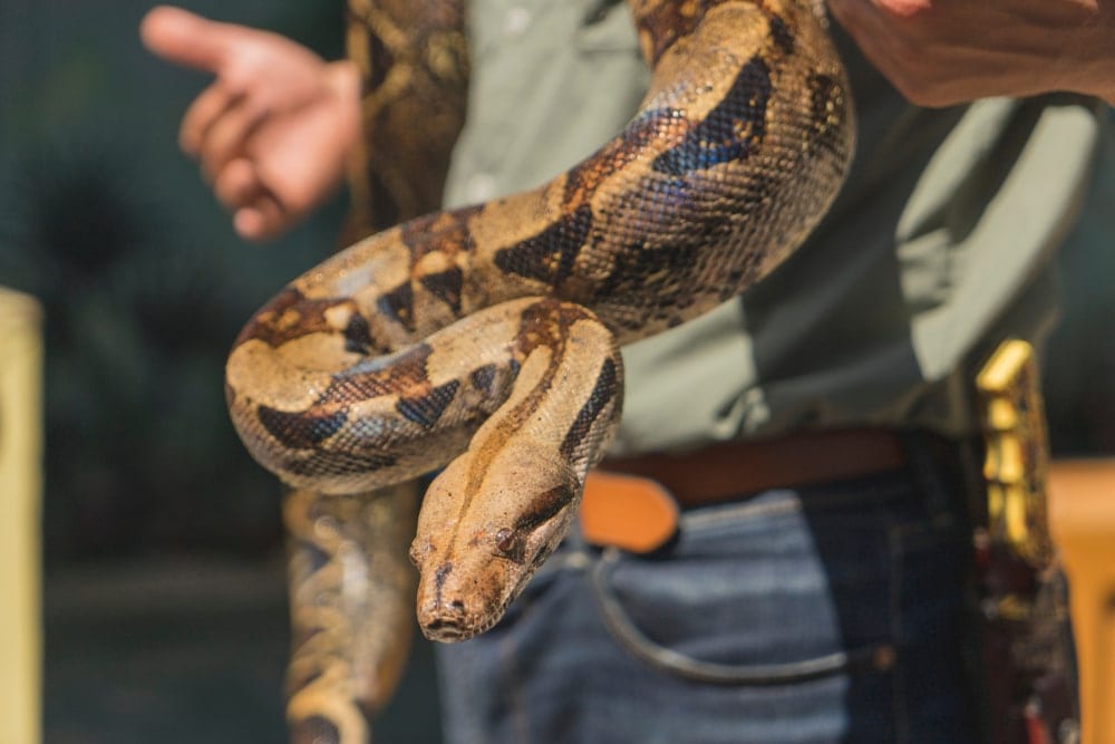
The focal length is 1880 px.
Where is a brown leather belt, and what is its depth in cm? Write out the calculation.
Position in the image: (720, 477)
Endpoints: (580, 513), (899, 437)
Apparent span = sqrt((899 - 580)**2 + (513 - 437)**2) = 328 px
Real span ~ 16.5 cm
Depth = focal length * real span / apparent span = 1880 * 16.5 / 328 = 94.6 cm
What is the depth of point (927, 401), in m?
0.925
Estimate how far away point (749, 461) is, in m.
0.941
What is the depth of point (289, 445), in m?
0.806
